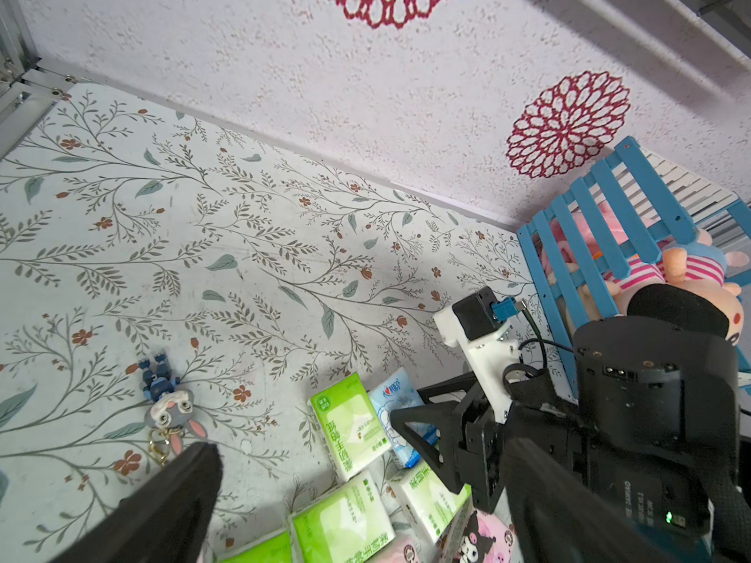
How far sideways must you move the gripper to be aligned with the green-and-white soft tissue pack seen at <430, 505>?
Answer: For the green-and-white soft tissue pack seen at <430, 505>: 5.8 centimeters to the right.
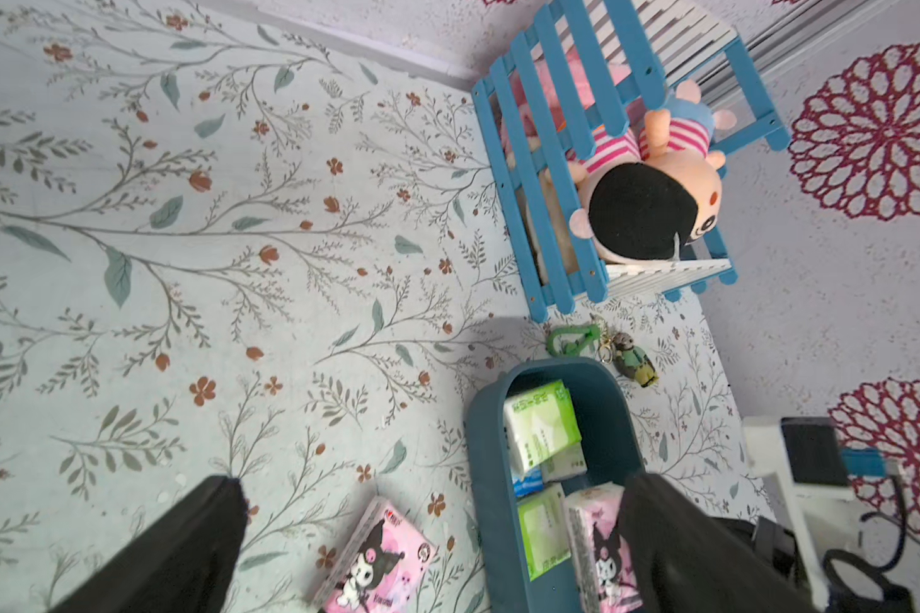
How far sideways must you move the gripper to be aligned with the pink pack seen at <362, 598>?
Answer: For the pink pack seen at <362, 598>: 5.2 centimeters to the left.
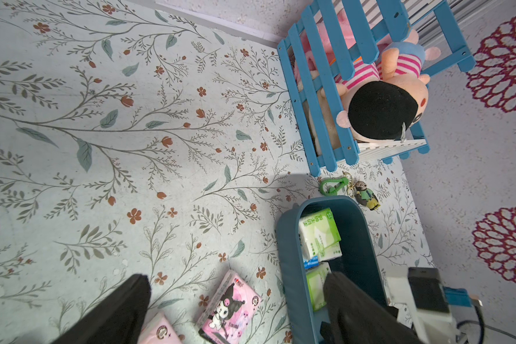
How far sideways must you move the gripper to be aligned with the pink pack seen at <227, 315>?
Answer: For the pink pack seen at <227, 315>: 1.8 centimeters to the left.
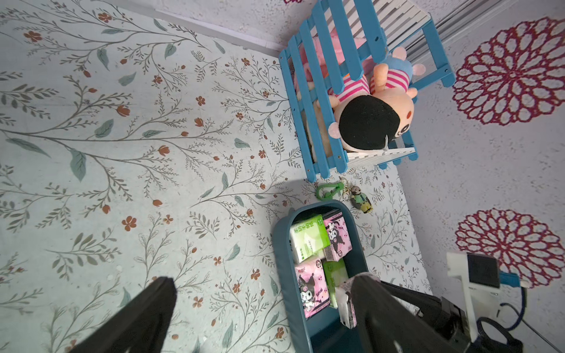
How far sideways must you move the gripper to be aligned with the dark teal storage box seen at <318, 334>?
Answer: For the dark teal storage box seen at <318, 334>: 9.1 centimeters to the right.
